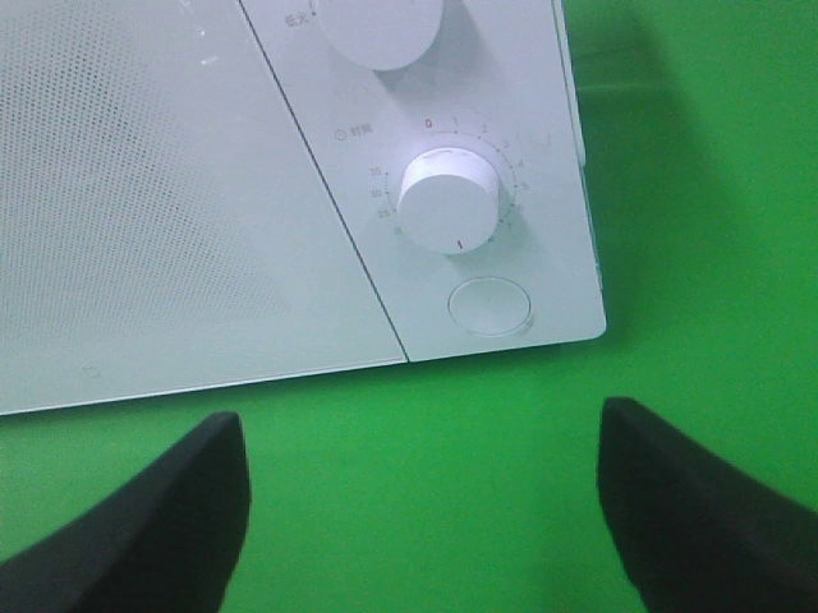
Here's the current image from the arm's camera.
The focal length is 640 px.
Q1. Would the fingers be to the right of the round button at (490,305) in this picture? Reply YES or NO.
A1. NO

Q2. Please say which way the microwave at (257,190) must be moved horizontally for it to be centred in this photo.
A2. right

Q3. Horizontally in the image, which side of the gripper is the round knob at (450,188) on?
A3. right

